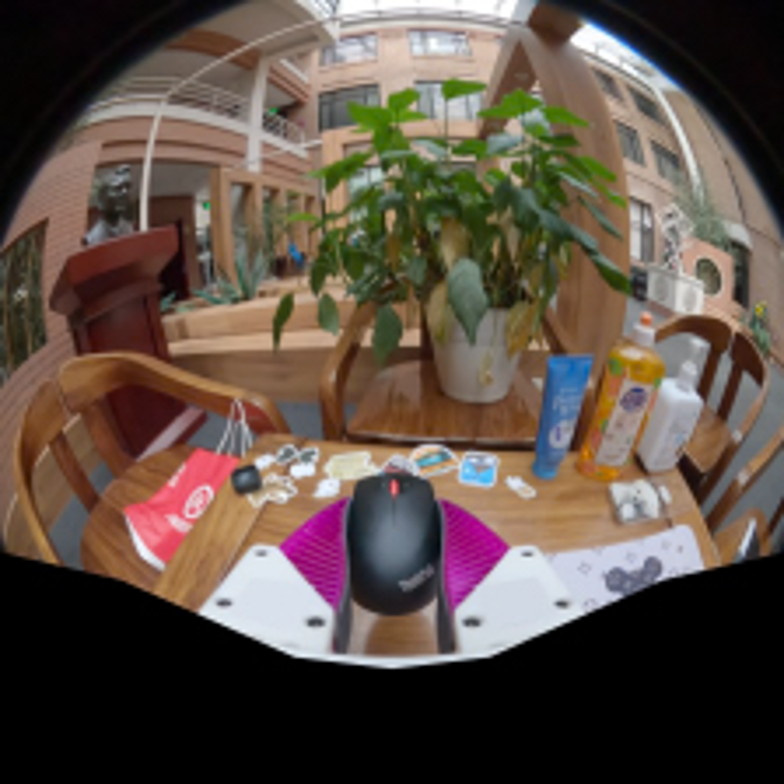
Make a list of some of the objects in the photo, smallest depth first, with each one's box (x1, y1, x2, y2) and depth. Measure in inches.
- orange soap bottle: [578, 312, 665, 483]; 10.3 in
- blue tube: [532, 357, 592, 480]; 11.6 in
- sticker: [504, 476, 536, 500]; 13.6 in
- sticker: [315, 480, 340, 497]; 14.2 in
- sticker: [458, 452, 500, 486]; 15.0 in
- sticker: [290, 462, 315, 480]; 15.3 in
- sticker: [326, 452, 378, 480]; 15.5 in
- red paper bag: [126, 448, 238, 570]; 15.6 in
- sticker: [410, 444, 458, 476]; 15.8 in
- sticker: [276, 444, 298, 466]; 16.5 in
- wooden chair: [318, 304, 602, 448]; 31.8 in

